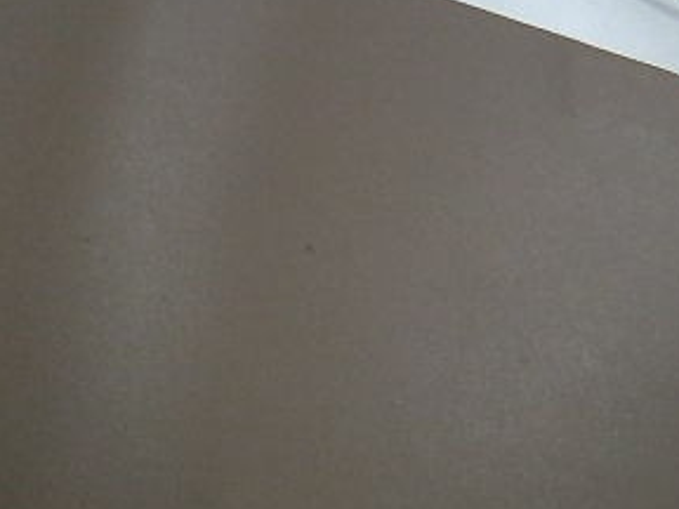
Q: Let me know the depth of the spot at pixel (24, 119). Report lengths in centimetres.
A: About 31.5 centimeters.
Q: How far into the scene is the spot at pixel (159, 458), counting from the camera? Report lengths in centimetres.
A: About 27.5 centimeters.
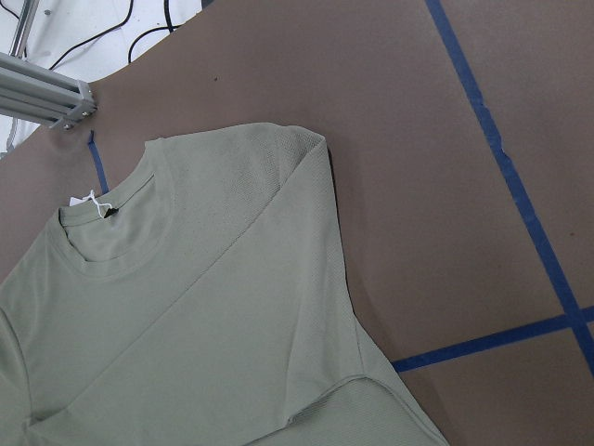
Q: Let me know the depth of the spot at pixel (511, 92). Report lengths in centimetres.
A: About 33.1 centimeters.
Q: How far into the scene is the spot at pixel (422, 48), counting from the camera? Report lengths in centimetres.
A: About 36.1 centimeters.
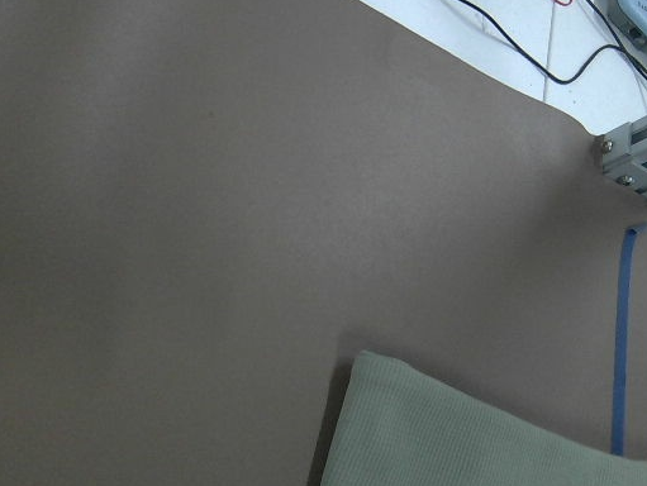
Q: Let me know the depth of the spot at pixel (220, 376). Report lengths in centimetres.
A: About 25.2 centimeters.
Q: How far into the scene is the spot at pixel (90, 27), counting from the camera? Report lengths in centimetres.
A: About 27.2 centimeters.
